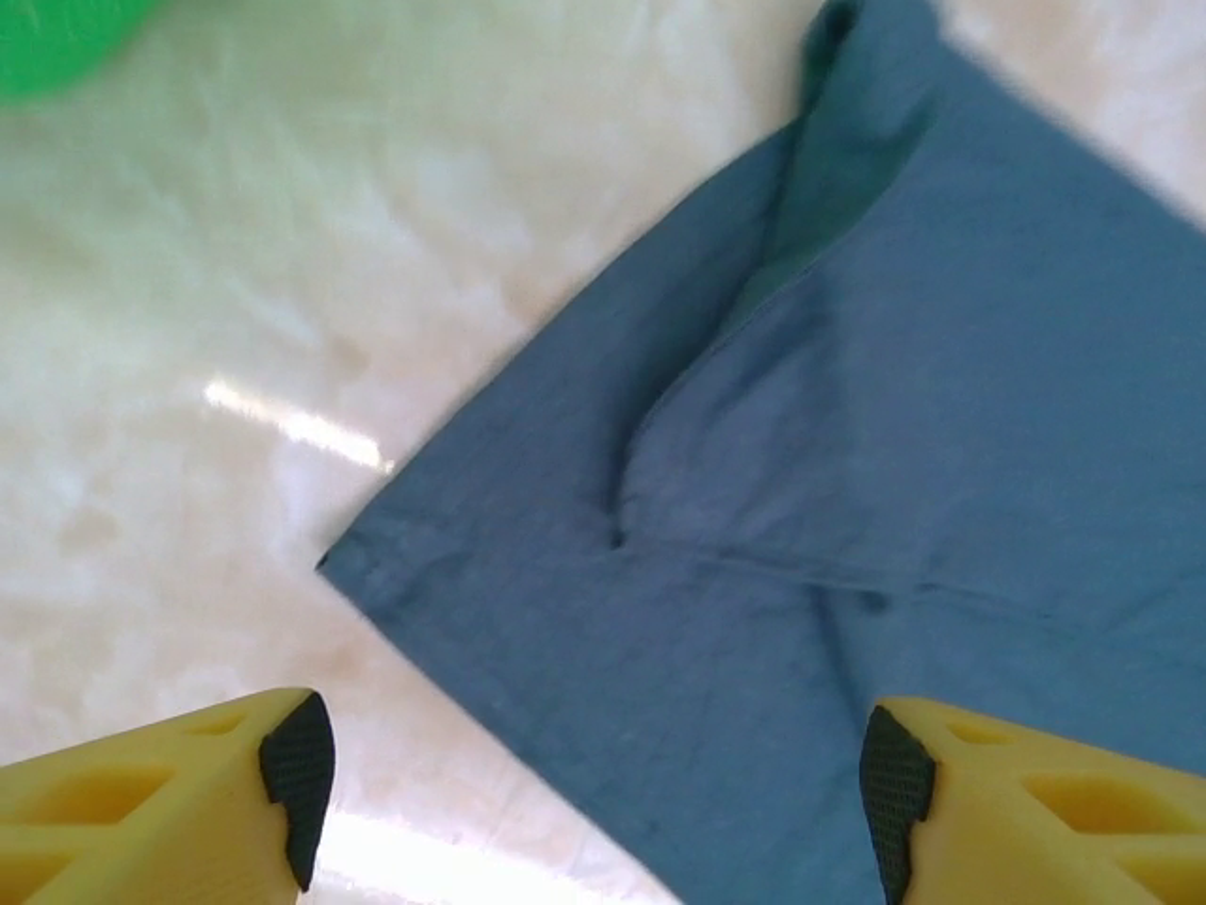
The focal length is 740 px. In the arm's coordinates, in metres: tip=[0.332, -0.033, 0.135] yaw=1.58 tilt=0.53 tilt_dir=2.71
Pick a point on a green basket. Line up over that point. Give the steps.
Green basket: pixel (51, 38)
Spot straight below the gripper: (492, 590)
Error right in the picture ≈ -0.107 m
Error up in the picture ≈ 0.134 m
Picture right, in the arm's axes = (cos(yaw), sin(yaw)) = (cos(1.58), sin(1.58)) = (-0.009, 1.000)
Picture up, in the arm's axes = (-sin(yaw), cos(yaw)) = (-1.000, -0.009)
Move = error right × picture right + error up × picture up = -0.107 × (-0.009, 1.000) + 0.134 × (-1.000, -0.009) = (-0.133, -0.108) m
New position = tip + move = (0.332, -0.033) + (-0.133, -0.108) = (0.199, -0.141) m
Distance to move = √((-0.133)² + (-0.108)²) = 0.171 m
Lined up before the move (within 0.02 m)? 0.171 ≥ 0.02, so no
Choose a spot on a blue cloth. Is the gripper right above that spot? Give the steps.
Blue cloth: pixel (860, 442)
Spot straight below the gripper: (492, 590)
Error right in the picture ≈ 0.112 m
Error up in the picture ≈ 0.043 m
Picture right, in the arm's axes = (cos(yaw), sin(yaw)) = (cos(1.58), sin(1.58)) = (-0.009, 1.000)
Picture up, in the arm's axes = (-sin(yaw), cos(yaw)) = (-1.000, -0.009)
Move = error right × picture right + error up × picture up = 0.112 × (-0.009, 1.000) + 0.043 × (-1.000, -0.009) = (-0.044, 0.112) m
New position = tip + move = (0.332, -0.033) + (-0.044, 0.112) = (0.288, 0.079) m
Distance to move = √((-0.044)² + 0.112²) = 0.120 m
Lined up (within 0.02 m)? 0.120 ≥ 0.02, so no
